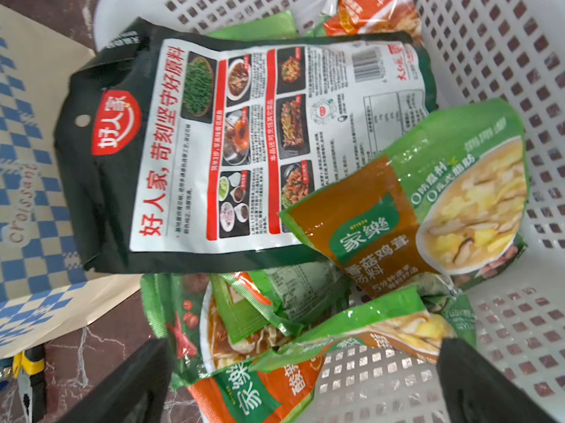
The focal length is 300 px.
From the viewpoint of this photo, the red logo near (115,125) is 7.8in away.
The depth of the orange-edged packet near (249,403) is 7.1in.
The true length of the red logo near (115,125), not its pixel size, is 1.8in.
